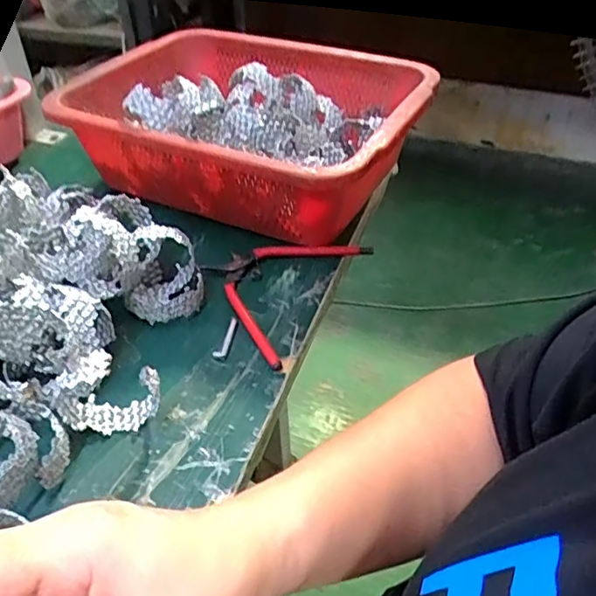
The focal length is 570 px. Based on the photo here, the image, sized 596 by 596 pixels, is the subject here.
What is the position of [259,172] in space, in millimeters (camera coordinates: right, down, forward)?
(-30, -99, 448)

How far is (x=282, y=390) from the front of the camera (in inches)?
15.91

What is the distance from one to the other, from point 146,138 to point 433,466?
35.7cm

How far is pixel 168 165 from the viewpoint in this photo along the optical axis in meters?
0.504

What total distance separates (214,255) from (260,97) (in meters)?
0.154

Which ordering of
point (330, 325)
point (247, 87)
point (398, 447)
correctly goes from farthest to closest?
point (330, 325)
point (247, 87)
point (398, 447)

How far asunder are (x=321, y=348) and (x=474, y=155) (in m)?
0.889

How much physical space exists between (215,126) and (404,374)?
945 mm

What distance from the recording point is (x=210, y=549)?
0.207m

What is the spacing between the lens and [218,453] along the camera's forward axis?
0.364m

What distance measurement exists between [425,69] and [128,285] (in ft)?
1.142

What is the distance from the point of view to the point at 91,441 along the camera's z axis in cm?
37.3

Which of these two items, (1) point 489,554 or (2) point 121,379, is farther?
(2) point 121,379

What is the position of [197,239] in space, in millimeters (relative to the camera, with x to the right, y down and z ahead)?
(-93, -55, 524)

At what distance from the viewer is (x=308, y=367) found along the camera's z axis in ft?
4.333

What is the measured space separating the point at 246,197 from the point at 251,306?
0.322ft

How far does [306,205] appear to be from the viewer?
0.466 metres

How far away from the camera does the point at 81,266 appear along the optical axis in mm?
400

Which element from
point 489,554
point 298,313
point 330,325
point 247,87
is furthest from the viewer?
point 330,325

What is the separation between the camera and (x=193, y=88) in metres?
0.545

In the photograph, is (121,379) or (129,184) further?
(129,184)

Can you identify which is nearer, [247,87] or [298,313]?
[298,313]

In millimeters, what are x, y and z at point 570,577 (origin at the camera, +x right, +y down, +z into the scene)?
(82, 84, 170)
